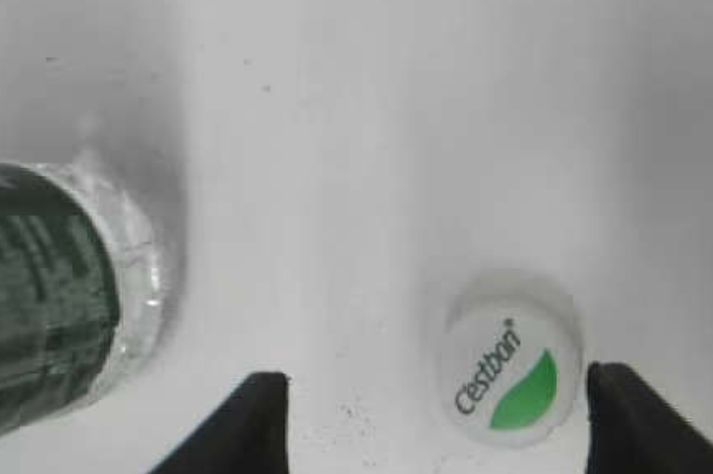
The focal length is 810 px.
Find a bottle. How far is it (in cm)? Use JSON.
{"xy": [43, 287], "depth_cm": 15.0}
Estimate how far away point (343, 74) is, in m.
0.181
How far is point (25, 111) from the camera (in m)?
0.201
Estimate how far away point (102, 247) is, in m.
0.169
